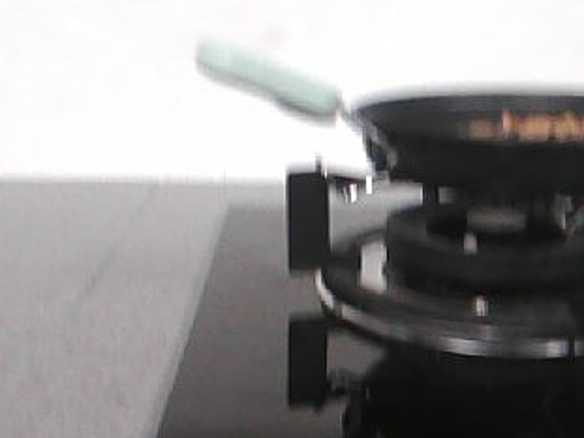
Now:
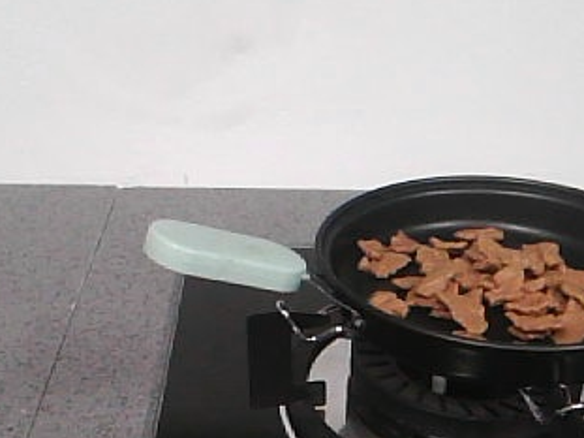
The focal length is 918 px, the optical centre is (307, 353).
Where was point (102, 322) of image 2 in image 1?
[145, 246]
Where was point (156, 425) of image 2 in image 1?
[199, 298]
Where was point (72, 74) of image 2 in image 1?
[120, 66]
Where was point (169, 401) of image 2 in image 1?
[211, 285]
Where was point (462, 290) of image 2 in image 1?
hidden
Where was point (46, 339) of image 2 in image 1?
[92, 255]
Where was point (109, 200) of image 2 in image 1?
[150, 182]
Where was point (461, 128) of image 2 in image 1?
hidden
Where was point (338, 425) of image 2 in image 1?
[374, 287]
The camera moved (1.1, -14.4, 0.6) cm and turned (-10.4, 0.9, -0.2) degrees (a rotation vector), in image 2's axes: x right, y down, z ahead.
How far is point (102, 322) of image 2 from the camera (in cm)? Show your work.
Match in image 1: (145, 246)
Lens distortion: small
Without the rotation = (145, 246) rotated by (10.4, -0.9, 0.2) degrees = (124, 70)
Shift in y = 70 - 322 = -252 px
Pixels from centre = 70 - 353 = -283 px
Depth = (focal length · move down - pixels from centre · move ahead) / shift = (918 · (-14.4) - (-283) · 0.6) / (-252) = (-13219.2 - (-169.8)) / (-252) = -13049.4 / (-252) = 51.8 cm
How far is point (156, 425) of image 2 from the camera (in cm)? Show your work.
Match in image 1: (199, 298)
Lens distortion: small
Without the rotation = (199, 298) rotated by (10.4, -0.9, 0.2) degrees = (182, 126)
Shift in y = 126 - 425 = -299 px
Pixels from centre = 126 - 353 = -227 px
Depth = (focal length · move down - pixels from centre · move ahead) / shift = (918 · (-14.4) - (-227) · 0.6) / (-299) = (-13219.2 - (-136.2)) / (-299) = -13083 / (-299) = 43.8 cm
